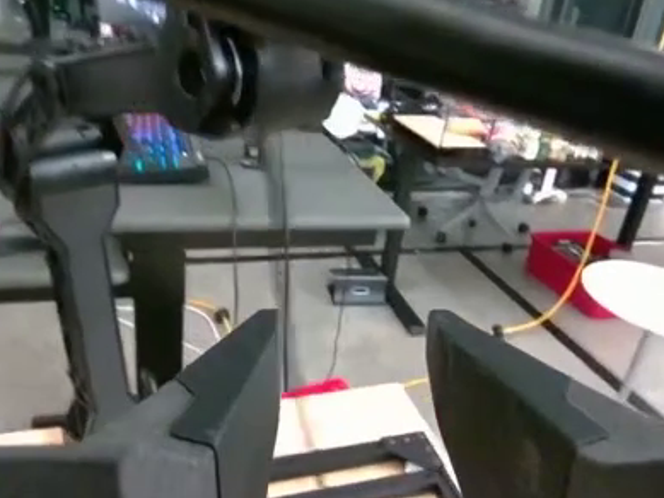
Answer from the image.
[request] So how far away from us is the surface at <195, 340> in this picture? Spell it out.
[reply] Two hundred fifteen centimetres.
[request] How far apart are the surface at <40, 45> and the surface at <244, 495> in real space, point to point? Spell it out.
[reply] Three hundred forty-six centimetres.
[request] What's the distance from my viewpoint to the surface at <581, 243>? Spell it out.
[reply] Three hundred centimetres.
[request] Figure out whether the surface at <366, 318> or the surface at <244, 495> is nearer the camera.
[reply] The surface at <244, 495>.
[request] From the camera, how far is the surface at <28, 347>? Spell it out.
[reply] One hundred ninety-five centimetres.
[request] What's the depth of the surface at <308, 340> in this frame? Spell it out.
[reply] Two hundred twenty-four centimetres.
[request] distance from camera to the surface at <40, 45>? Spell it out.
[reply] Two hundred ninety-two centimetres.
